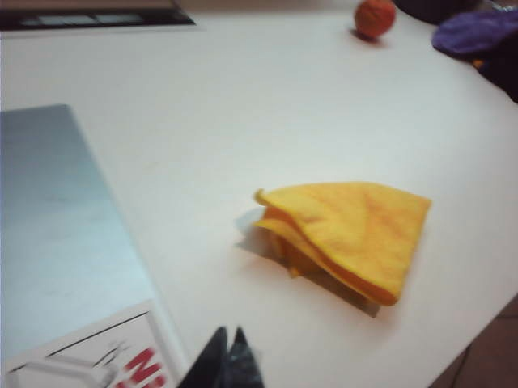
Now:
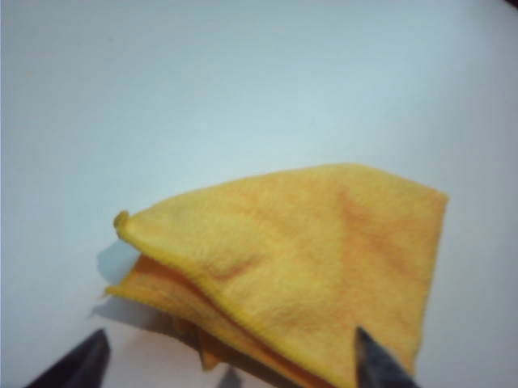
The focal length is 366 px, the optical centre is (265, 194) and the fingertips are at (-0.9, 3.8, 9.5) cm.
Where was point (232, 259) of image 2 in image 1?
[309, 214]
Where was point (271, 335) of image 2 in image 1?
[328, 251]
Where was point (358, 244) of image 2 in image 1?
[375, 220]
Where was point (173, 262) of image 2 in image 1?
[284, 209]
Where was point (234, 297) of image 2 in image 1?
[310, 231]
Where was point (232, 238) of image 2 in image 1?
[309, 206]
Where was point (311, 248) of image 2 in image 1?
[348, 218]
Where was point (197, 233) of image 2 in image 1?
[293, 200]
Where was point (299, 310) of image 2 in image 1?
[342, 244]
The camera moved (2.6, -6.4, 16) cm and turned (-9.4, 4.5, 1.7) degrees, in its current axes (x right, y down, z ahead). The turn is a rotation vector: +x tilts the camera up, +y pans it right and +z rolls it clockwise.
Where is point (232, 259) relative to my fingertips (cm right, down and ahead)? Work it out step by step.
Match in image 1: (309, 214)
Lens distortion: small
With the camera's turn undone = (309, 214) rotated by (9.4, -4.5, -1.7) degrees = (280, 153)
Parallax in y = 153 − 259 = -106 px
Pixels from centre = 153 − 194 = -41 px
Depth = (focal length × move down − pixels from centre × move ahead) / parallax = (366 × (-6.4) − (-41) × 16) / (-106) = (-2342.4 − (-656)) / (-106) = -1686.4 / (-106) = 15.9 cm
Right of the camera = (x − centre x) × depth / focal length = (232 − 265) × 15.9 / 366 = -1.4 cm
Down from the camera = (y − centre y) × depth / focal length = (259 − 194) × 15.9 / 366 = 2.8 cm
Offset = (right, down, depth) − fingertips = (-1.4, 2.8, 15.9) − (-0.9, 3.8, 9.5) = (-0.5, -1.0, 6.4) cm
Is that point where the fingertips would close? no
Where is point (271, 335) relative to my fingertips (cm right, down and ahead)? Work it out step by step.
Match in image 1: (328, 251)
Lens distortion: small
With the camera's turn undone = (328, 251) rotated by (9.4, -4.5, -1.7) degrees = (299, 189)
Parallax in y = 189 − 335 = -146 px
Pixels from centre = 189 − 194 = -5 px
Depth = (focal length × move down − pixels from centre × move ahead) / parallax = (366 × (-6.4) − (-5) × 16) / (-146) = (-2342.4 − (-80)) / (-146) = -2262.4 / (-146) = 15.5 cm
Right of the camera = (x − centre x) × depth / focal length = (271 − 265) × 15.5 / 366 = 0.3 cm
Down from the camera = (y − centre y) × depth / focal length = (335 − 194) × 15.5 / 366 = 6.0 cm
Offset = (right, down, depth) − fingertips = (0.3, 6.0, 15.5) − (-0.9, 3.8, 9.5) = (1.2, 2.2, 6.0) cm
Is that point where the fingertips would close? no
